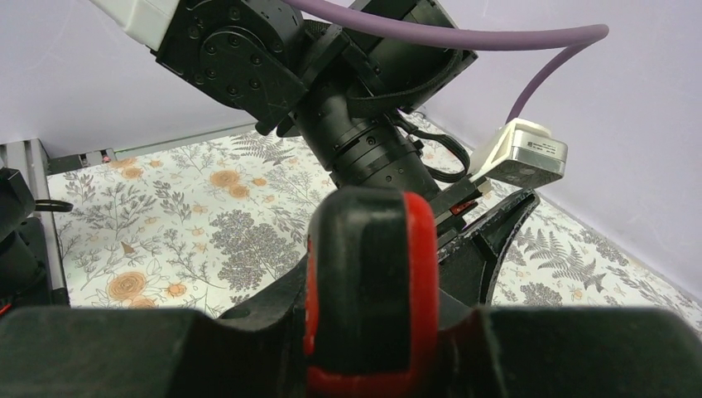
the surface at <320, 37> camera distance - 21 cm
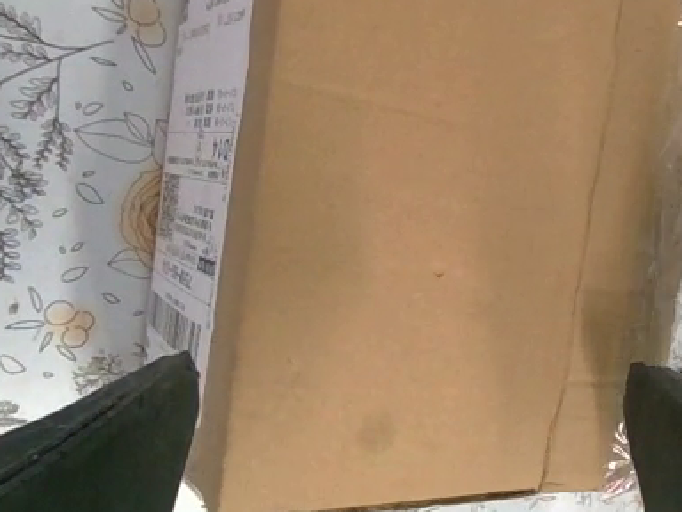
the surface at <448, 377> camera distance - 23 cm
